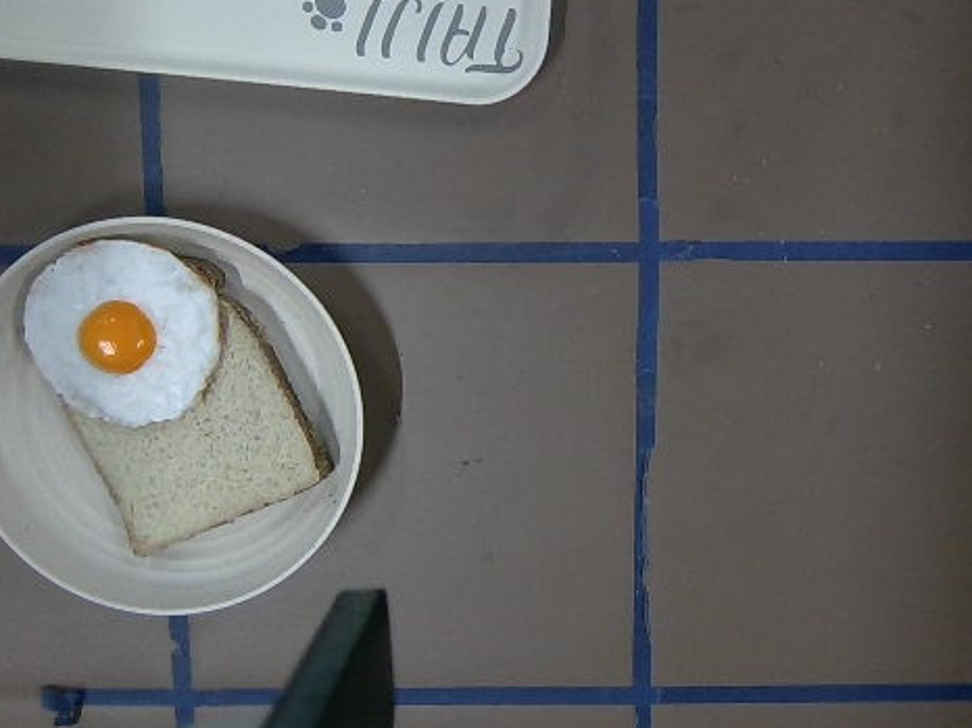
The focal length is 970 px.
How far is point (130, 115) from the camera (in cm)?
47.5
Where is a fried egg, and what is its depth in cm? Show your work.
Location: (124, 338)
Endpoints: (26, 305), (217, 357)
Size in the image = √((217 - 26)² + (357 - 305)²) = 198 px
True size ≈ 9.4 cm
Depth = focal length × true size / size in the image = 970 × 9.4 / 198 = 46.1 cm
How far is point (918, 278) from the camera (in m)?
0.490
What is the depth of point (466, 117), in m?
0.477
